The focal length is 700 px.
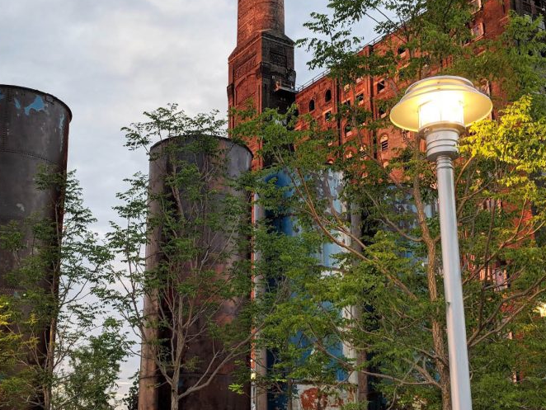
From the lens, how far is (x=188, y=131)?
20.6m

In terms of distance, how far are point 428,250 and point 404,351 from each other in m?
1.74

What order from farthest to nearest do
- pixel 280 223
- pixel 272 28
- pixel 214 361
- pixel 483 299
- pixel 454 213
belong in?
pixel 272 28, pixel 280 223, pixel 214 361, pixel 483 299, pixel 454 213

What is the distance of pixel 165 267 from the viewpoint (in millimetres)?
19319

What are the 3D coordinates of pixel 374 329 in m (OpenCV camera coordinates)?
(1.87, 2.31, 13.16)

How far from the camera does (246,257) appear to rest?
73.2ft

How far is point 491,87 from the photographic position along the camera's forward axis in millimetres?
12717

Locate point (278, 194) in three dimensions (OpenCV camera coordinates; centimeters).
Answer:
(10, -22, 1449)

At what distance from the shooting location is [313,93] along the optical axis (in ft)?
231

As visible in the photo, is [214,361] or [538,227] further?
[214,361]

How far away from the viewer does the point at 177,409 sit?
67.1 ft

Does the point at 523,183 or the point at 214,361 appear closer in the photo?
the point at 523,183

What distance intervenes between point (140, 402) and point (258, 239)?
7.32 metres

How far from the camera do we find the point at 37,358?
57.0 ft

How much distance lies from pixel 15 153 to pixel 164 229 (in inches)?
207

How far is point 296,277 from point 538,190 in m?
4.83

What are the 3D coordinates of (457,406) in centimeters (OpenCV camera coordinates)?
(138, 152, 541)

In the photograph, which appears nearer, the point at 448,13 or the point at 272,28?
the point at 448,13

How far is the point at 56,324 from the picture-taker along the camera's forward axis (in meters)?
17.7

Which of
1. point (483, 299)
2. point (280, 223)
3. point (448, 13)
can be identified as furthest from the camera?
point (280, 223)

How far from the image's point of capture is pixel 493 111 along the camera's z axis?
14.3m

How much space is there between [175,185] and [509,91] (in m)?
10.8

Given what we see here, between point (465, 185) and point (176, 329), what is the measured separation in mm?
11179
